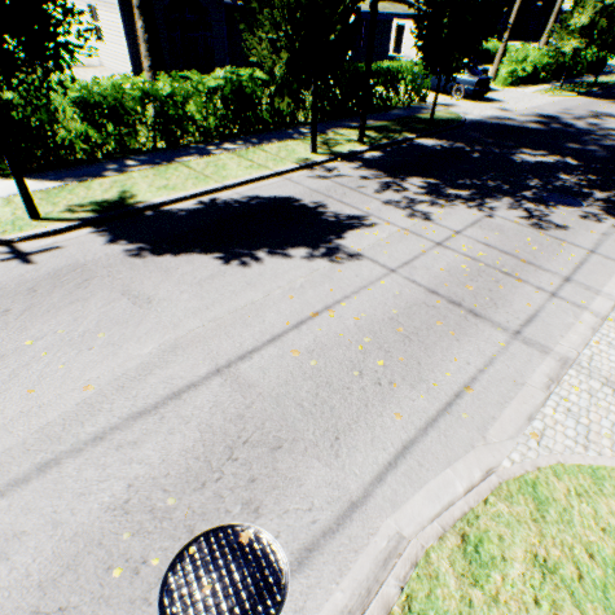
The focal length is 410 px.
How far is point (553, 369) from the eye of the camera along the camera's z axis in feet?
19.9

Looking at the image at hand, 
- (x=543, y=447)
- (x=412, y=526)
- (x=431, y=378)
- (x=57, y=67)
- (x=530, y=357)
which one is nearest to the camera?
(x=412, y=526)

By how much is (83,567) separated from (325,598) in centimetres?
226

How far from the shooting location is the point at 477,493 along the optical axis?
4.31 m

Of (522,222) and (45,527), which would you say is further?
(522,222)

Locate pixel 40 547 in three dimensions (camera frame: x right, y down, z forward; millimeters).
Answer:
(-2508, 2290, 3999)

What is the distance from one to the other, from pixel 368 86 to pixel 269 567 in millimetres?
14340

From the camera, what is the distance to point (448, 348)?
6447 millimetres

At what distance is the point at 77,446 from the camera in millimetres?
4928

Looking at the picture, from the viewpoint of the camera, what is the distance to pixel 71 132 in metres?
11.6

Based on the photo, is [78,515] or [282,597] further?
[78,515]

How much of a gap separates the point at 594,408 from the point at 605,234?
22.4 ft

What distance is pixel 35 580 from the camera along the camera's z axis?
3.76 m

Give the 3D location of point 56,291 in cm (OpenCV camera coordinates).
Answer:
(-413, -21, 743)

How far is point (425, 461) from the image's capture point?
475cm

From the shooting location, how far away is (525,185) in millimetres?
12877

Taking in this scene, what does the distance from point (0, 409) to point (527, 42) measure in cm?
6425

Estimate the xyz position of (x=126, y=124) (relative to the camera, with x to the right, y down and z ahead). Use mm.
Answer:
(-4786, -4828, 12271)

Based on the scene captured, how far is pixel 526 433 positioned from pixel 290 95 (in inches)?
566

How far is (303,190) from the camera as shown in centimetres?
1161

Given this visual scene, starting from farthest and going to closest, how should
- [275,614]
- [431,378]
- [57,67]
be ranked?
[57,67], [431,378], [275,614]

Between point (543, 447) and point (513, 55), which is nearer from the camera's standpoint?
point (543, 447)

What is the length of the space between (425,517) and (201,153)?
39.9 feet
